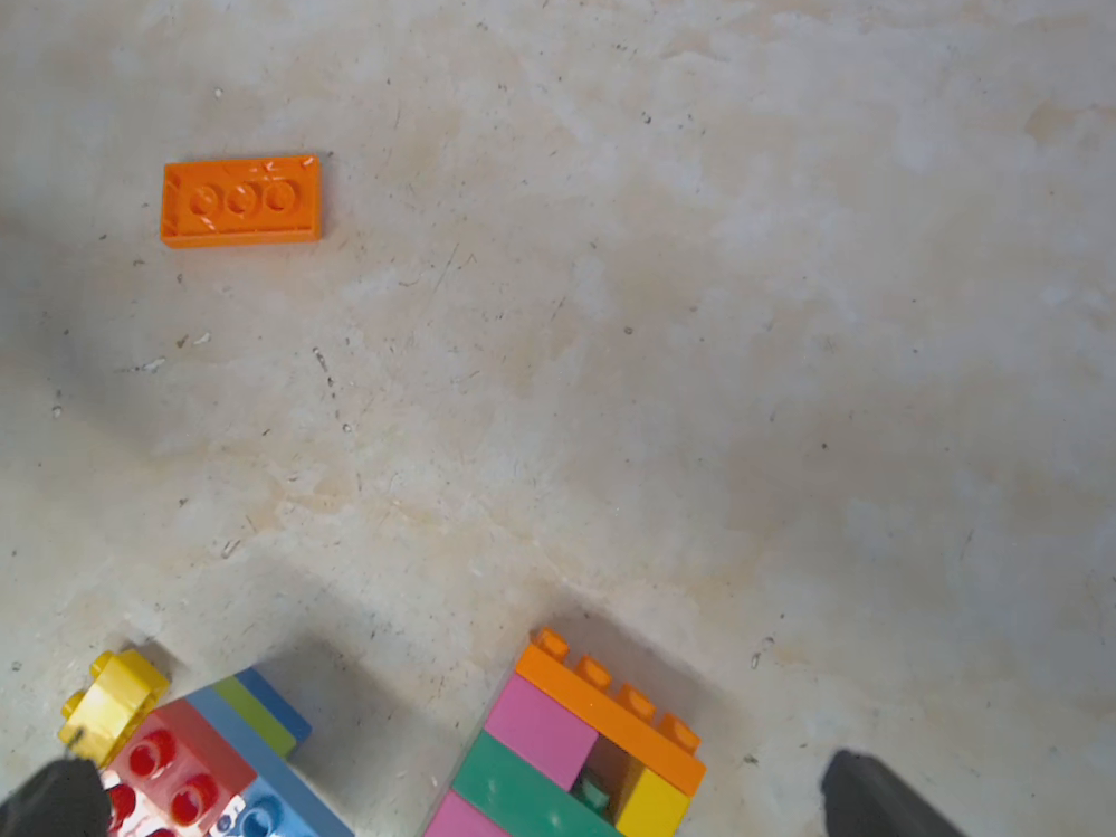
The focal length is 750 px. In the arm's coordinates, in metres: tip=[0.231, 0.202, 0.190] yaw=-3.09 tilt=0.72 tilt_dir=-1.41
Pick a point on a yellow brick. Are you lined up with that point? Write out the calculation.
Yellow brick: pixel (655, 805)
Spot straight below the gripper: (516, 634)
Error right in the picture ≈ 0.042 m
Error up in the picture ≈ -0.040 m
Picture right, in the arm's axes = (cos(yaw), sin(yaw)) = (cos(-3.09), sin(-3.09)) = (-0.999, -0.052)
Picture up, in the arm's axes = (-sin(yaw), cos(yaw)) = (0.052, -0.999)
Move = error right × picture right + error up × picture up = 0.042 × (-0.999, -0.052) + (-0.040) × (0.052, -0.999) = (-0.044, 0.038) m
Target = tip + move = (0.231, 0.202) + (-0.044, 0.038) = (0.187, 0.240) m
Length of the move = √((-0.044)² + 0.038²) = 0.058 m
Lined up (within 0.02 m)? 0.058 ≥ 0.02, so no
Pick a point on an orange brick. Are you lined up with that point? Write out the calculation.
Orange brick: pixel (223, 200)
Spot straight below the gripper: (516, 634)
Error right in the picture ≈ -0.115 m
Error up in the picture ≈ 0.152 m
Picture right, in the arm's axes = (cos(yaw), sin(yaw)) = (cos(-3.09), sin(-3.09)) = (-0.999, -0.052)
Picture up, in the arm's axes = (-sin(yaw), cos(yaw)) = (0.052, -0.999)
Move = error right × picture right + error up × picture up = -0.115 × (-0.999, -0.052) + 0.152 × (0.052, -0.999) = (0.123, -0.146) m
Target = tip + move = (0.231, 0.202) + (0.123, -0.146) = (0.354, 0.056) m
Length of the move = √(0.123² + (-0.146)²) = 0.191 m
Lined up (within 0.02 m)? 0.191 ≥ 0.02, so no
